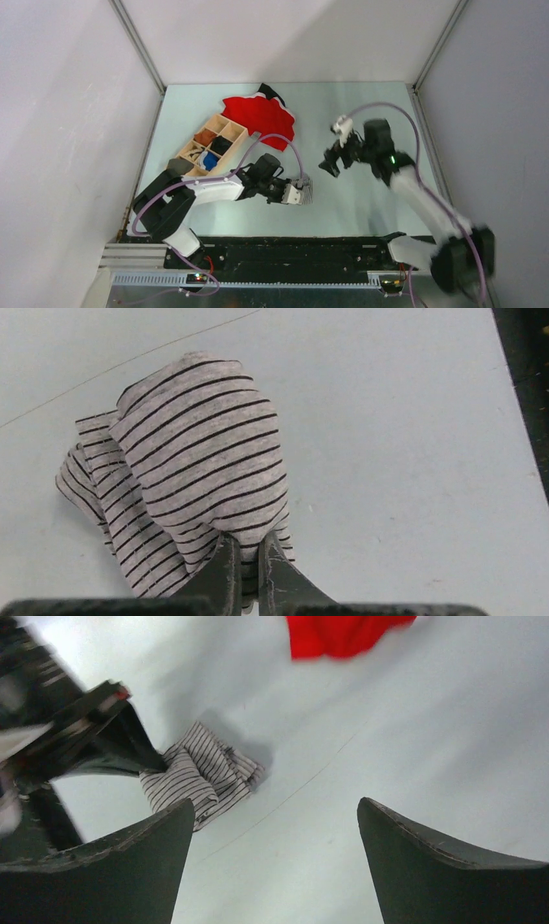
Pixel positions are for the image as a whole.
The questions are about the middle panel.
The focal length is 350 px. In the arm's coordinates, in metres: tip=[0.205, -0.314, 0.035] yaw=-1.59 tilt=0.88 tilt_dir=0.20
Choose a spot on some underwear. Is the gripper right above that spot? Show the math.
Underwear: at (187, 462)
Where the gripper would land: (268, 532)
Gap right in the picture ≈ -0.023 m
Gap up in the picture ≈ 0.033 m
Picture right, in the arm's axes = (cos(yaw), sin(yaw)) = (cos(-1.59), sin(-1.59)) = (-0.019, -1.000)
Picture up, in the arm's axes = (-sin(yaw), cos(yaw)) = (1.000, -0.019)
Move = gap right * picture right + gap up * picture up = -0.023 * (-0.019, -1.000) + 0.033 * (1.000, -0.019) = (0.033, 0.022) m
Target = tip + move = (0.205, -0.314) + (0.033, 0.022) = (0.238, -0.292) m
Length of the move = sqrt(0.033^2 + 0.022^2) = 0.040 m
Lined up (within 0.02 m)? 0.040 >= 0.02, so no
